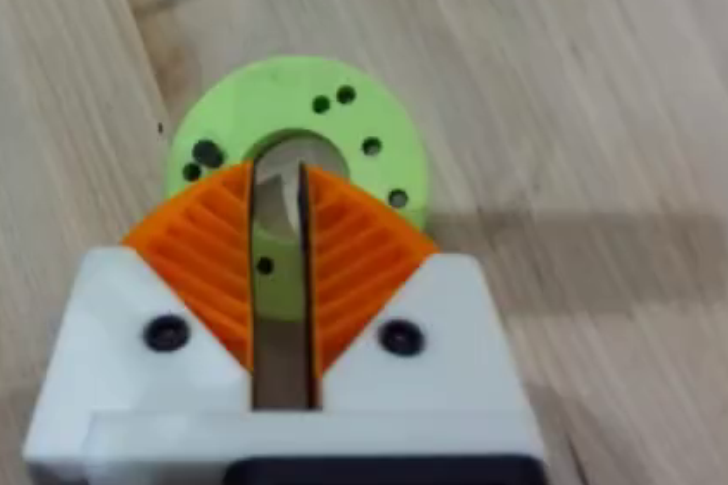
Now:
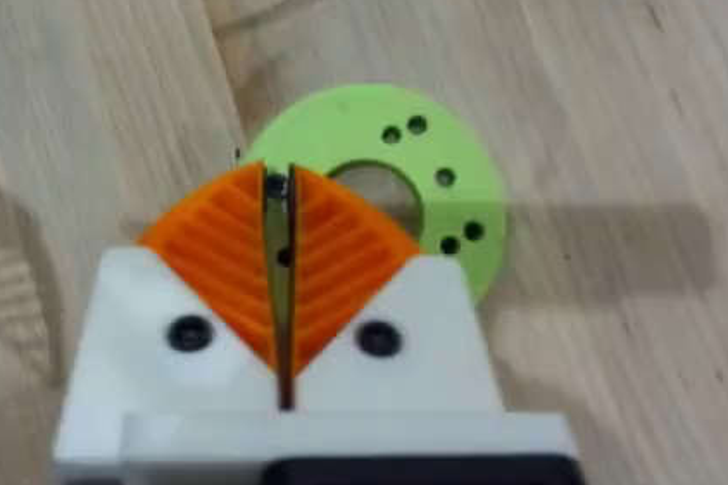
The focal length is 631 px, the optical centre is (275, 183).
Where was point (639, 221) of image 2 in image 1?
[548, 170]
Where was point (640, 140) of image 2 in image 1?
[546, 92]
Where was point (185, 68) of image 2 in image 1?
[107, 51]
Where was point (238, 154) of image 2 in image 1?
[161, 129]
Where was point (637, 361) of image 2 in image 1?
[553, 305]
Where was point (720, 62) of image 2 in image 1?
[618, 13]
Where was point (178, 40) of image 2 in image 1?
[100, 25]
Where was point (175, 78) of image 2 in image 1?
[98, 61]
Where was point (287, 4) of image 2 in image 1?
out of view
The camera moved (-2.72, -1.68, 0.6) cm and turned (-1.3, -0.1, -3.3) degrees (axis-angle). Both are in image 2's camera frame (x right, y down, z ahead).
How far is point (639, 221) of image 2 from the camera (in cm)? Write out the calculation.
Match in image 1: (548, 170)
Lens distortion: small
Corrected for the turn = (548, 170) rotated by (1.3, 0.1, 3.3) degrees = (550, 171)
Parallax in x = 550 − 639 = -89 px
Pixels from centre = 550 − 275 = 275 px
Depth = (focal length × move right − pixels from centre × move ahead) ÷ parallax = (631 × (-2.72) − 275 × 0.6) ÷ (-89) = (-1716.32 − 165) ÷ (-89) = -1881.32 ÷ (-89) = 21.1 cm
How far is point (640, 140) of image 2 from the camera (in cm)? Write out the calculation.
Match in image 1: (546, 92)
Lens distortion: small
Corrected for the turn = (546, 92) rotated by (1.3, 0.1, 3.3) degrees = (553, 93)
Parallax in x = 553 − 640 = -87 px
Pixels from centre = 553 − 275 = 278 px
Depth = (focal length × move right − pixels from centre × move ahead) ÷ parallax = (631 × (-2.72) − 278 × 0.6) ÷ (-87) = (-1716.32 − 166.8) ÷ (-87) = -1883.12 ÷ (-87) = 21.6 cm
